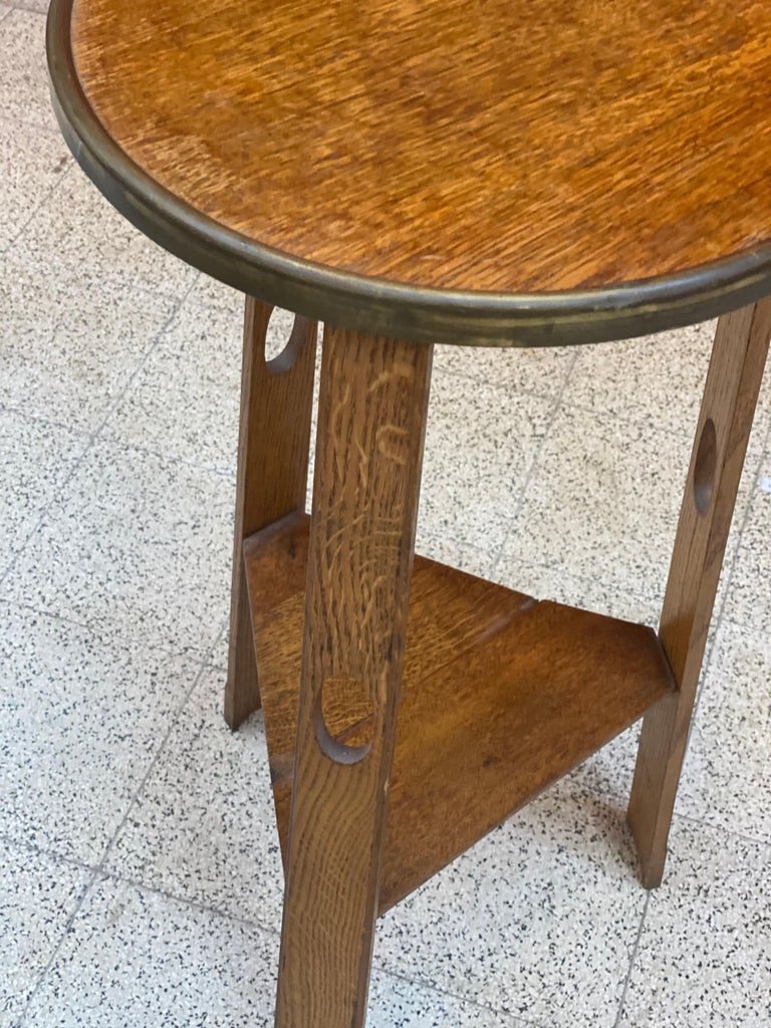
Input: the lower shelf at pixel (460, 699) how wide
[meters] Just the number.
Output: 0.30
Input: From the camera, how far is the lower shelf at pixel (460, 699)? [meters] Just the number.
Output: 1.79
